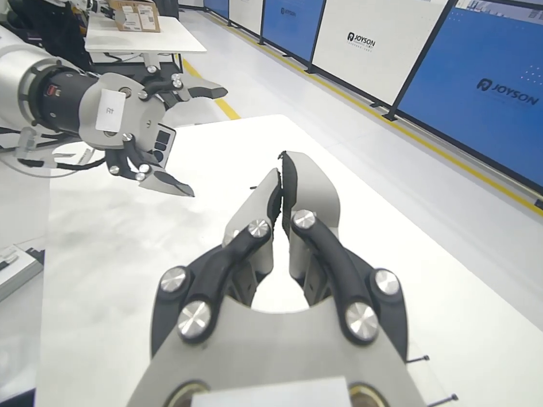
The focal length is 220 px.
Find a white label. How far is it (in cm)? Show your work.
Position in the image: (113, 100)
Endpoints: (107, 131), (114, 91)
Apparent span = √((114 − 107)² + (131 − 91)²) = 41 px
True span ≈ 3.8 cm
Depth = focal length × true span ÷ apparent span = 220 × 3.8 ÷ 41 = 20.4 cm
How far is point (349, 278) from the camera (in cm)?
6.5
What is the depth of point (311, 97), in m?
2.321
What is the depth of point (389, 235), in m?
0.427
